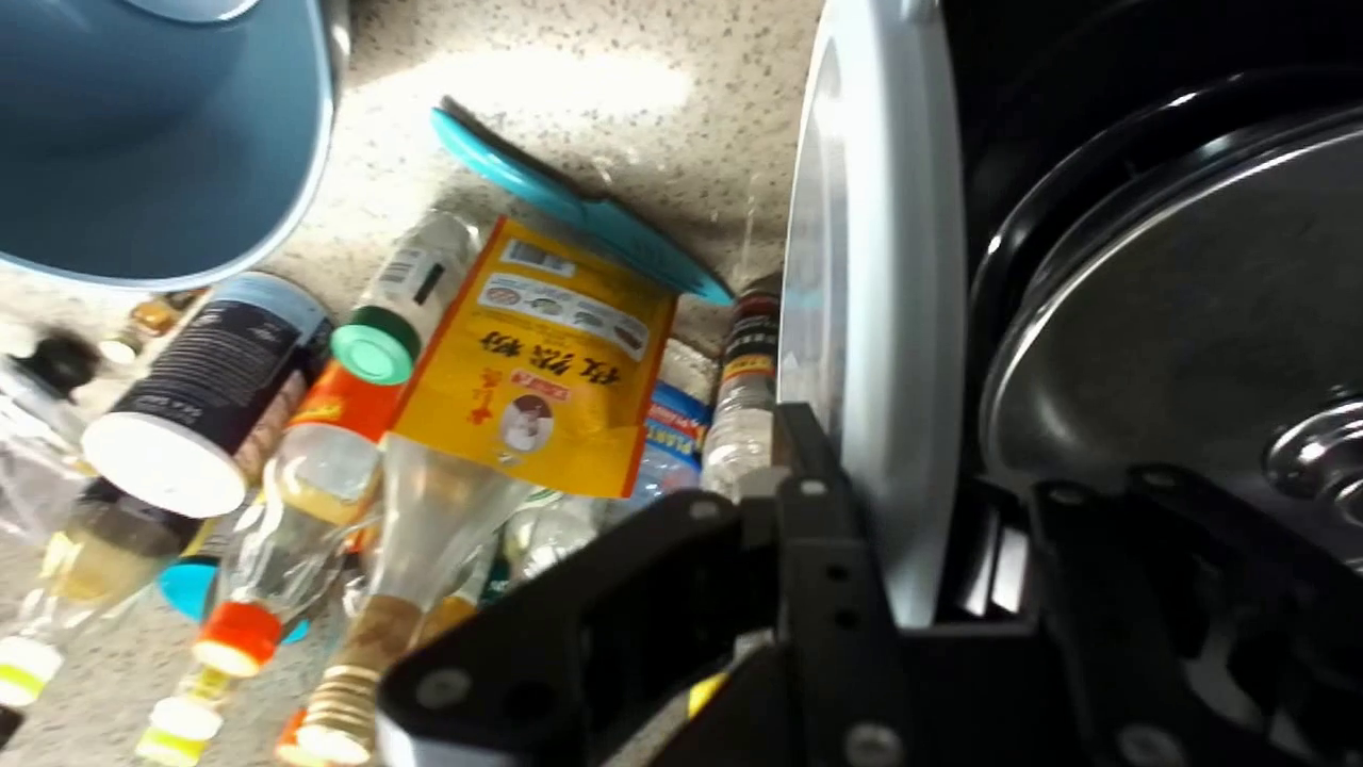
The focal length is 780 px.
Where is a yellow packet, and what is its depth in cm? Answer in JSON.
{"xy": [537, 374], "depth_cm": 40.3}
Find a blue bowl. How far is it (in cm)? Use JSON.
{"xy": [167, 110], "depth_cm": 41.1}
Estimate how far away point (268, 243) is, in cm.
33.9
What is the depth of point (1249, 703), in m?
0.098
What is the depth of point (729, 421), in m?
0.390
